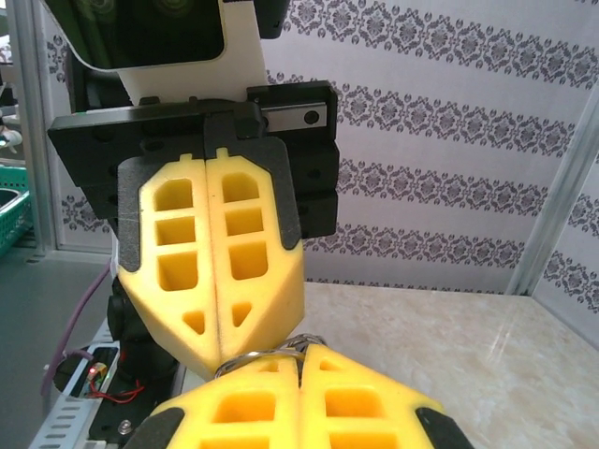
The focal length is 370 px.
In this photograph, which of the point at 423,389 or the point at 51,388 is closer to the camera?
the point at 51,388

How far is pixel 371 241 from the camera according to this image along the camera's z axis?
787 mm

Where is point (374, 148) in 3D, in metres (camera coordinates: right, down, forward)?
(0.144, -0.154, 0.708)

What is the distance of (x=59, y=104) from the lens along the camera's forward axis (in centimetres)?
60.7

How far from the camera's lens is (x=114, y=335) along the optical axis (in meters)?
0.382

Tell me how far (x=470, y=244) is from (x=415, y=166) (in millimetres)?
238

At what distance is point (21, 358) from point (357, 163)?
1.965 feet

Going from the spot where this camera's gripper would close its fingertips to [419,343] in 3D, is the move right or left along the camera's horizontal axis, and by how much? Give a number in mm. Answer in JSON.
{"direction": "right", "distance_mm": 194}

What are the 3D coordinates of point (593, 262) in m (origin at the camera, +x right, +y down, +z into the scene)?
(0.580, 0.067, 0.718)

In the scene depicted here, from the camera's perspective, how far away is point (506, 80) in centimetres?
68.6

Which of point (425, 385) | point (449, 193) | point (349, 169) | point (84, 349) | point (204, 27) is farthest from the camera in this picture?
point (449, 193)

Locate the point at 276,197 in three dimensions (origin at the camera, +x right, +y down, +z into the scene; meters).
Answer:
(-0.007, -0.009, 0.108)

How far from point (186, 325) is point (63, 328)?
20.37 inches

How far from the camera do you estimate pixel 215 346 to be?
0.286ft

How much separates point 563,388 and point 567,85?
0.554m

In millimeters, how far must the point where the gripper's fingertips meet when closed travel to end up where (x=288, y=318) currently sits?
15

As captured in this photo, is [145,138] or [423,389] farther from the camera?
[423,389]

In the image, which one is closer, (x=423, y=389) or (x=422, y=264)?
(x=423, y=389)

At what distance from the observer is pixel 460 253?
82.6cm

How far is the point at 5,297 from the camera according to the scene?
1.758 feet

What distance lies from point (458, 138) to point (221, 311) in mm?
737

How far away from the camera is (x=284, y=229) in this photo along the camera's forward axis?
0.337 ft

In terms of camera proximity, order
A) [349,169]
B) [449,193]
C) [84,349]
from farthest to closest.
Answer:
[449,193]
[349,169]
[84,349]

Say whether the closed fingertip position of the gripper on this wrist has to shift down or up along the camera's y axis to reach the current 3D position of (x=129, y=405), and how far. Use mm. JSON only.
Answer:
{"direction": "down", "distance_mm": 160}

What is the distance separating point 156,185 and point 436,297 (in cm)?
72.7

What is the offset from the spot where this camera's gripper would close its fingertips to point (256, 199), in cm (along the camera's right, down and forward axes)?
(-1.3, -4.4, 1.3)

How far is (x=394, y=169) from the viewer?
0.730 meters
